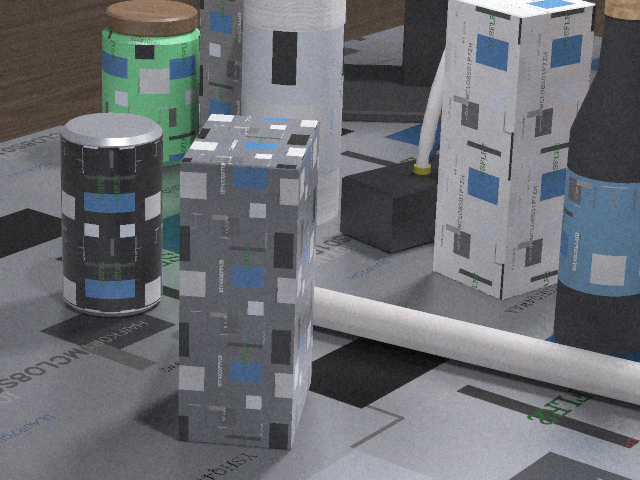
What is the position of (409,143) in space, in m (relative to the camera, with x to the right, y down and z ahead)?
(0.078, -0.084, 1.578)

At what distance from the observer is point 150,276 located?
119.1cm

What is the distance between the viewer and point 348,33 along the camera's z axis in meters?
5.259

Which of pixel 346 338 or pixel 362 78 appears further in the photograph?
pixel 362 78

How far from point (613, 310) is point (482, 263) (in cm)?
12.6

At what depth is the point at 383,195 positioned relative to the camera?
1.308 metres

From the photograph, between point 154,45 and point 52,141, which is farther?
point 52,141

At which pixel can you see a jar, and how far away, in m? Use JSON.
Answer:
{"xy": [154, 68], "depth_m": 1.458}

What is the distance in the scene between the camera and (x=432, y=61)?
1.710 m

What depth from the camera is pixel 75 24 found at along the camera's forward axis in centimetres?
525.4

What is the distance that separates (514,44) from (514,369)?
0.715 ft

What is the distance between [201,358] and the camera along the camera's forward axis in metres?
1.004

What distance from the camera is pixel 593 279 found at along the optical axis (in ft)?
3.750

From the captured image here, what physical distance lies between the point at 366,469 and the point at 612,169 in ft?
0.845

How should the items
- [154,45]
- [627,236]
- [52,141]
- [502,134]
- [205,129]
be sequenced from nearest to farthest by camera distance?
[205,129], [627,236], [502,134], [154,45], [52,141]

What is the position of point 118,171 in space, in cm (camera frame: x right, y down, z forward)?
(-12.8, -4.3, 115.3)

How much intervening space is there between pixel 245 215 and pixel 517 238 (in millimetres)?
312

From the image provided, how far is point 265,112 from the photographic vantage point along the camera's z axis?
1339 mm
